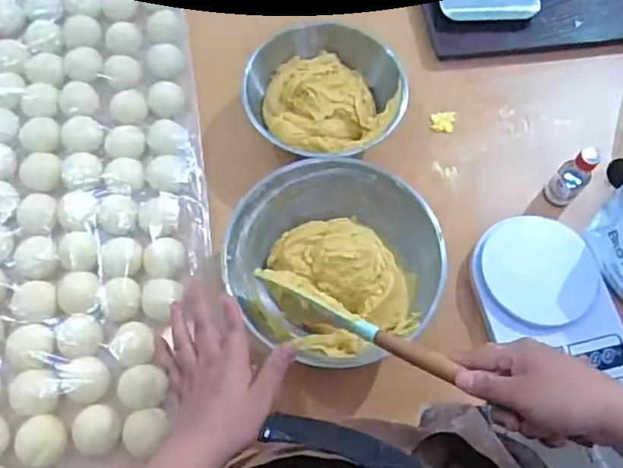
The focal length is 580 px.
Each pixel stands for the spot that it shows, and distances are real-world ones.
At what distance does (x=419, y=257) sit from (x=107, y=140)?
0.40 metres

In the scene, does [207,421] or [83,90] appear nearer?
[207,421]

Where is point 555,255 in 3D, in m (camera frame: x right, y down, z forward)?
(0.266, 0.024, 0.633)

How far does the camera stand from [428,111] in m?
0.74

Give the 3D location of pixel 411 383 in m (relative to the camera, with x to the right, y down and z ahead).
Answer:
(0.123, 0.184, 0.711)

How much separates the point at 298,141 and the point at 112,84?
0.860ft

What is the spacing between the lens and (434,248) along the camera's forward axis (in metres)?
0.59

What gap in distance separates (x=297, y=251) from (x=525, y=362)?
26.7cm

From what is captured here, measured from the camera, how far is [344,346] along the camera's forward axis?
1.914 feet

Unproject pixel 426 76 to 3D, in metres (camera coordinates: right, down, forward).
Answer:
(0.155, -0.212, 0.777)

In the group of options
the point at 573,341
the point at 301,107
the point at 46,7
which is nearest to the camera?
the point at 573,341

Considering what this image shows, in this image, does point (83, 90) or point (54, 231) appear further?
point (83, 90)

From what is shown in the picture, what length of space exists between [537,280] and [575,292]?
0.04 metres

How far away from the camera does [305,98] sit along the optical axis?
68.8cm

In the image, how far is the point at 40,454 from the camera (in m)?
0.56

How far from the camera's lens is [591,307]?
24.27 inches

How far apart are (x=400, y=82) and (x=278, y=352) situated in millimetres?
362

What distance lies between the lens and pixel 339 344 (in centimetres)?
58.4

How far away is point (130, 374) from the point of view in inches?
23.23

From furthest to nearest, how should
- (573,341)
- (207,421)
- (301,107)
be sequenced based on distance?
1. (301,107)
2. (573,341)
3. (207,421)

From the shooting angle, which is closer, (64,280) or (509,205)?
(64,280)

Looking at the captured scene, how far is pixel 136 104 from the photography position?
72.5 centimetres

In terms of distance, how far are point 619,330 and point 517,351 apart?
0.783ft
